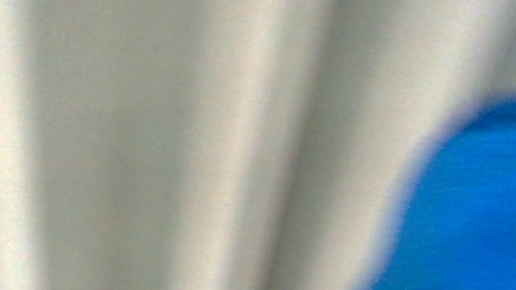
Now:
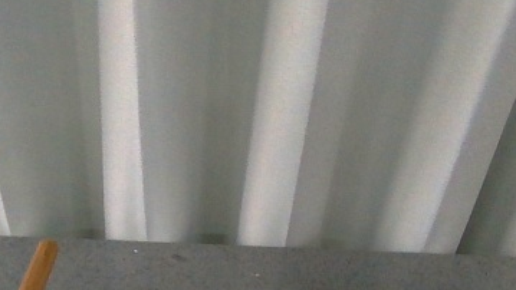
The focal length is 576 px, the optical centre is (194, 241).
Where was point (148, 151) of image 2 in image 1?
out of view
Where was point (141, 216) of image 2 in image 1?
out of view
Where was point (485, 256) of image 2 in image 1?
out of view
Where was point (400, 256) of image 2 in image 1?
out of view
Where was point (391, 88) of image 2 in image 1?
[138, 233]
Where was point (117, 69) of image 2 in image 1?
out of view
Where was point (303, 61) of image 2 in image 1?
[23, 229]
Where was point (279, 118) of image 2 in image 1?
[7, 285]
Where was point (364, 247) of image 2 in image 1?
out of view
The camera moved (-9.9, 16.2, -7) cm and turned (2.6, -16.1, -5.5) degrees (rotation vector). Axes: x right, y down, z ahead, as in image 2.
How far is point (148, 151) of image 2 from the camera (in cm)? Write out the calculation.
Same point in image 1: out of view, so can't triangulate
Depth by eye ≈ 54.9 cm
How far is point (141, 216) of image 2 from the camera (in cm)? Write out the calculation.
Same point in image 1: out of view, so can't triangulate
Depth by eye ≈ 60.0 cm
